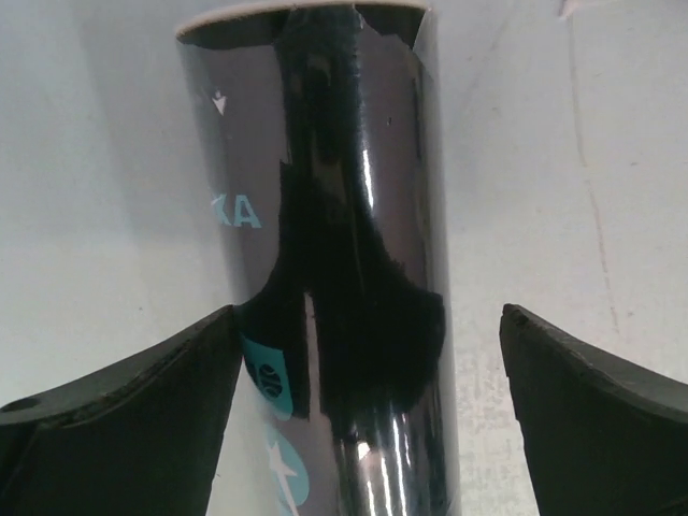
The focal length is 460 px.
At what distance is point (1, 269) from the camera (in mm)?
177

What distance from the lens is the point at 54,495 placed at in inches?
2.61

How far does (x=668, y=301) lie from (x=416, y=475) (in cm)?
12.9

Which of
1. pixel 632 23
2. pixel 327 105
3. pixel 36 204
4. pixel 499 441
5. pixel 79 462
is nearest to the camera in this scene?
pixel 79 462

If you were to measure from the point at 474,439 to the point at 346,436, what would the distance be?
10.3cm

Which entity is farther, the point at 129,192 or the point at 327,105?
the point at 129,192

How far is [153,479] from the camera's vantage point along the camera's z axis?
0.09 metres

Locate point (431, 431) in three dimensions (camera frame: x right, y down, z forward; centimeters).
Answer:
(2.5, 4.9, 12.9)

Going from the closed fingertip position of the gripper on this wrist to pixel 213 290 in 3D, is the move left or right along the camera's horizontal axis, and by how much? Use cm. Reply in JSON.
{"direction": "left", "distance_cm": 5.8}

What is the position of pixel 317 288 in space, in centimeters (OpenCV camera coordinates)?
(-0.6, 0.7, 10.8)

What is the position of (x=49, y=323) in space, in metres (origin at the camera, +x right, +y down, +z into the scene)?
(-0.112, 0.025, 0.184)

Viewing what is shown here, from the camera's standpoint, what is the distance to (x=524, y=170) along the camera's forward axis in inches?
6.40

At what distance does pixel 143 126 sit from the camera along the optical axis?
161mm

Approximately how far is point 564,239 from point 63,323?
0.638 ft

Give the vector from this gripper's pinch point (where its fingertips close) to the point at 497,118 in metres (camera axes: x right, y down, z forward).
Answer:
(0.044, -0.067, 0.008)

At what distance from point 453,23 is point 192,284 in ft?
0.43

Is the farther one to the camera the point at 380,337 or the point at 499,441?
the point at 499,441

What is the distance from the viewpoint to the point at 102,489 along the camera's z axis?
7.6cm

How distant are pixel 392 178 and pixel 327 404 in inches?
2.31

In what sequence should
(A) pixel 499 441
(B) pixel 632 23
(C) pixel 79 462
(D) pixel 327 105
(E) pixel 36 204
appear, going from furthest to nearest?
(A) pixel 499 441 → (E) pixel 36 204 → (B) pixel 632 23 → (D) pixel 327 105 → (C) pixel 79 462

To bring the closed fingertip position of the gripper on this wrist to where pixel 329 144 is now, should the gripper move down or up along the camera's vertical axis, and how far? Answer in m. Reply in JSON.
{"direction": "up", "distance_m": 0.042}

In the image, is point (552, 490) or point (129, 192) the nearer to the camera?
point (552, 490)

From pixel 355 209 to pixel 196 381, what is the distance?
5.7 centimetres

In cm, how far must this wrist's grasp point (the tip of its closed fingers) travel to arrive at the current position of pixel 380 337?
3.7

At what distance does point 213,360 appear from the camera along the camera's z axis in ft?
0.41

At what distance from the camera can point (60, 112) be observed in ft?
0.52

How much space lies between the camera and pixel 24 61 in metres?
0.15
